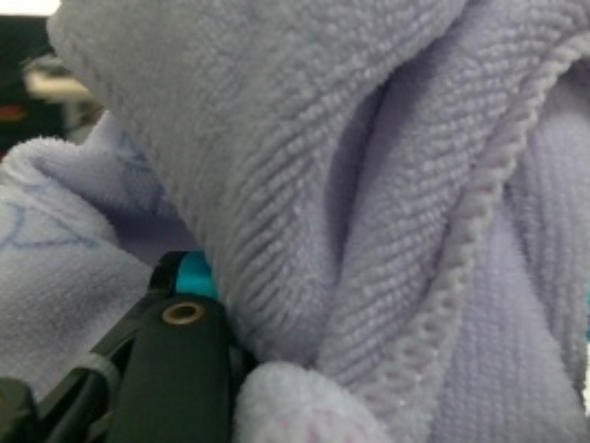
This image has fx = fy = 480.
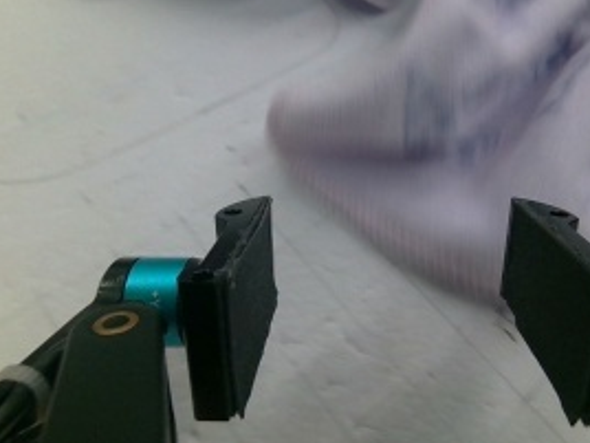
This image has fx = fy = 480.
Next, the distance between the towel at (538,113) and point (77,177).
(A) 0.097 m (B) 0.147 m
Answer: (B)
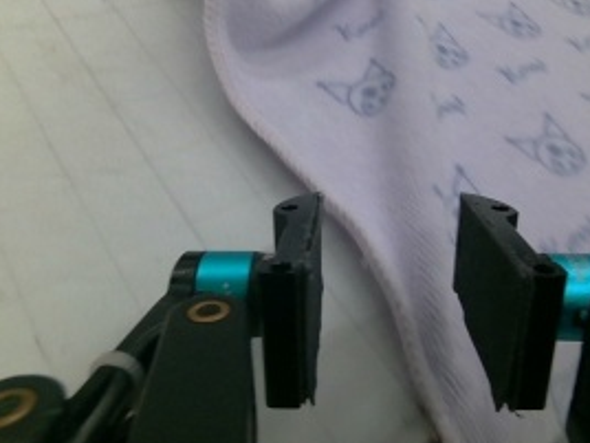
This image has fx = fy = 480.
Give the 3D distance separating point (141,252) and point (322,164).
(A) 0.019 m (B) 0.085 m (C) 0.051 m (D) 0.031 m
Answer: (C)
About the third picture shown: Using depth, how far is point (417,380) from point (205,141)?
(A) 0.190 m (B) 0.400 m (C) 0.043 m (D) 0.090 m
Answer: (D)
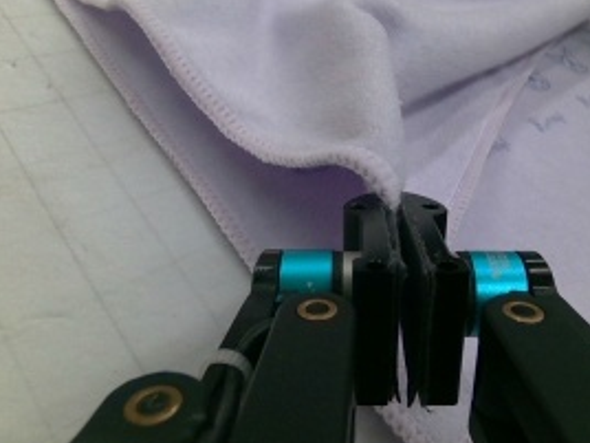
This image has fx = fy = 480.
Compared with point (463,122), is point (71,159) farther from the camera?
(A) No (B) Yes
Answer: (A)
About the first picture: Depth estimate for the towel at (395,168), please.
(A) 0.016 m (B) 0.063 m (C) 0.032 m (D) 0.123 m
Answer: (B)
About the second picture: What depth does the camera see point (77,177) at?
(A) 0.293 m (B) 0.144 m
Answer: (B)
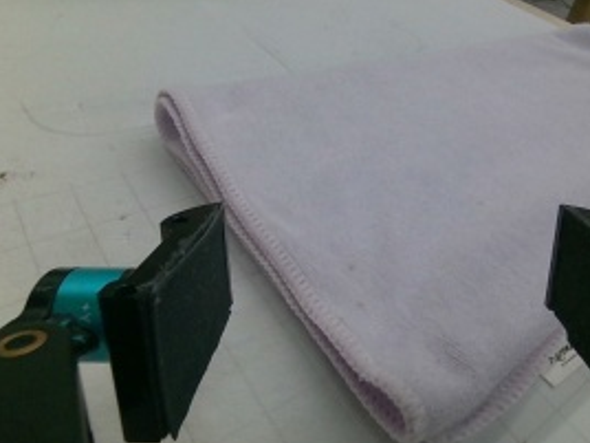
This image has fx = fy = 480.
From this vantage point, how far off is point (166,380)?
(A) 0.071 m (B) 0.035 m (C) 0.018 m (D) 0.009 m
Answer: (A)
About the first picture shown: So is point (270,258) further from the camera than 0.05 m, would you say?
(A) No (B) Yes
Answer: (B)
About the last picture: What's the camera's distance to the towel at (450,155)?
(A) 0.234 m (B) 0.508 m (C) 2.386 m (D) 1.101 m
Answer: (A)
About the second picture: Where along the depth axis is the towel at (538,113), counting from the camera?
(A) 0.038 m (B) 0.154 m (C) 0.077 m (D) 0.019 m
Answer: (B)
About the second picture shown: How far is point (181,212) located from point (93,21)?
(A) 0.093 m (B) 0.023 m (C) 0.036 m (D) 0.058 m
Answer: (A)
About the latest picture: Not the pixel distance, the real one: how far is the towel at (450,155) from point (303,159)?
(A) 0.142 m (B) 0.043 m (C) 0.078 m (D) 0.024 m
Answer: (C)
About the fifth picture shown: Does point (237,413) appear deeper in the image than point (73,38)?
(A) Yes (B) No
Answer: (B)
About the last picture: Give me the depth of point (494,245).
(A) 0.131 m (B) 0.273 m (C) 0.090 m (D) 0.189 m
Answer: (D)
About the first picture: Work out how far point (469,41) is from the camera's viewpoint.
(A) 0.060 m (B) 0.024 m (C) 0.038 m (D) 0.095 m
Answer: (A)
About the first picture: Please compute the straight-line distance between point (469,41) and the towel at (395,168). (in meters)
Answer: 0.019 m
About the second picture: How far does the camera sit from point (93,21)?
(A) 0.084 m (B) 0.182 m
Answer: (B)
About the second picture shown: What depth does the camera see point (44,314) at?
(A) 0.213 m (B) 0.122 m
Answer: (B)
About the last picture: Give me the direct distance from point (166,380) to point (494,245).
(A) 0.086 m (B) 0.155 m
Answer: (B)
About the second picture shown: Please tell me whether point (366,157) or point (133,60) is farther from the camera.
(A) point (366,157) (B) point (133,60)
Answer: (B)
